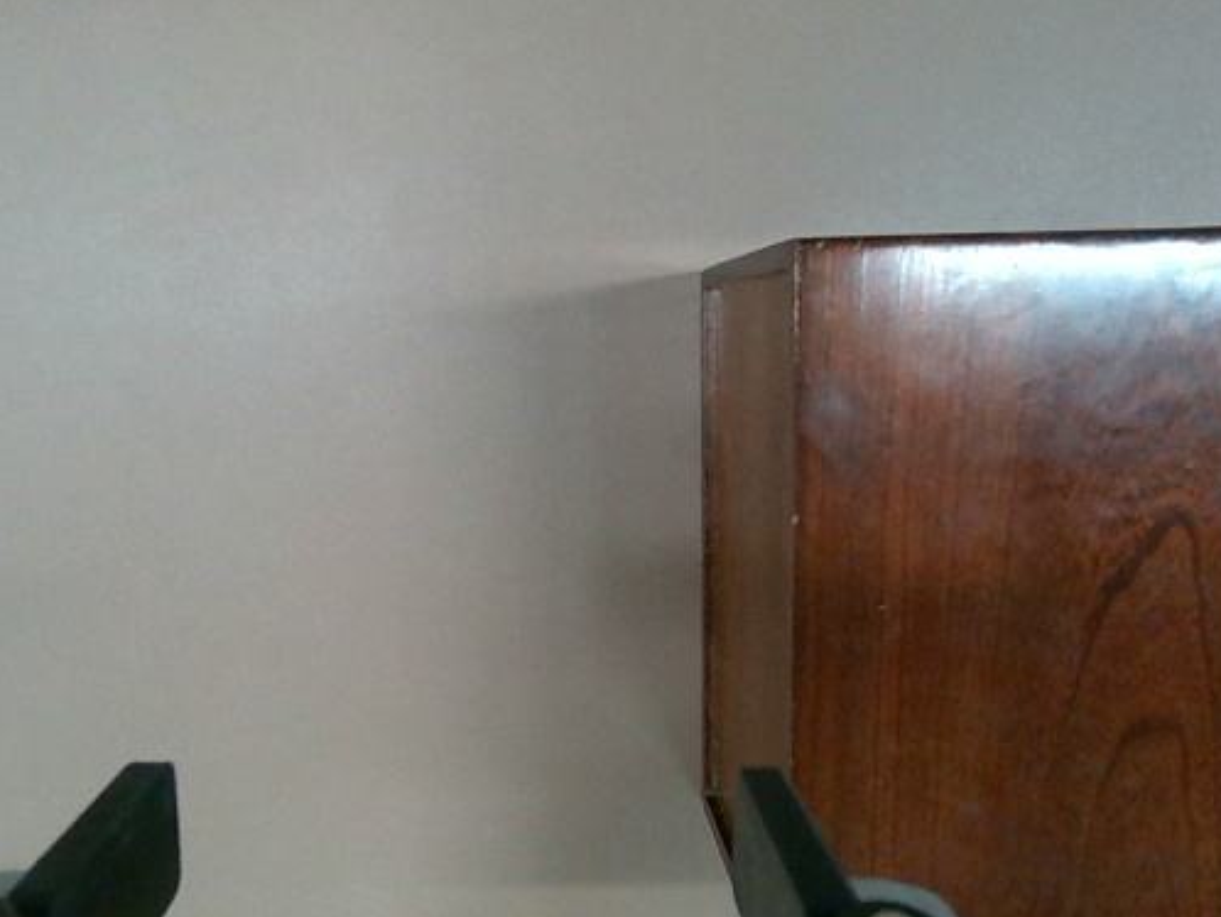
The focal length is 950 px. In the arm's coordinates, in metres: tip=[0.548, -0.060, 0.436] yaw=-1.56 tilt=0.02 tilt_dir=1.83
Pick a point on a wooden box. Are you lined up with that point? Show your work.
Wooden box: pixel (1001, 454)
Going straight down, the gripper lands at: (515, 492)
Error right in the picture ≈ 0.204 m
Error up in the picture ≈ 0.040 m
Picture right, in the arm's axes = (cos(yaw), sin(yaw)) = (cos(-1.56), sin(-1.56)) = (0.011, -1.000)
Picture up, in the arm's axes = (-sin(yaw), cos(yaw)) = (1.000, 0.011)
Move = error right · picture right + error up · picture up = 0.204 · (0.011, -1.000) + 0.040 · (1.000, 0.011) = (0.042, -0.204) m
New position = tip + move = (0.548, -0.060) + (0.042, -0.204) = (0.590, -0.264) m
Distance to move = √(0.042² + (-0.204)²) = 0.208 m
Lined up (within 0.02 m)? 0.208 ≥ 0.02, so no
